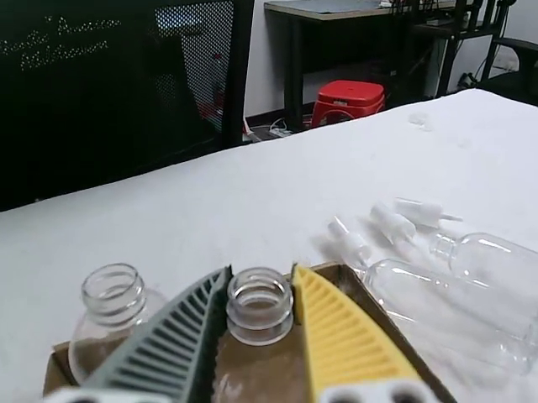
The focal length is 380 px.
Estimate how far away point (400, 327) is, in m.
0.268
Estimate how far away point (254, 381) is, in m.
0.229
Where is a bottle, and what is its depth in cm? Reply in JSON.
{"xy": [486, 323], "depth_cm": 27.0}
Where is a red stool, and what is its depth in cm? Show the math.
Location: (356, 100)
Opposite edges: (314, 106), (383, 91)
Apparent size = √((383 − 314)² + (106 − 91)²) = 71 px
True size ≈ 32.5 cm
Distance = focal length × true size / apparent size = 380 × 32.5 / 71 = 173.9 cm
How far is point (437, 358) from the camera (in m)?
0.248
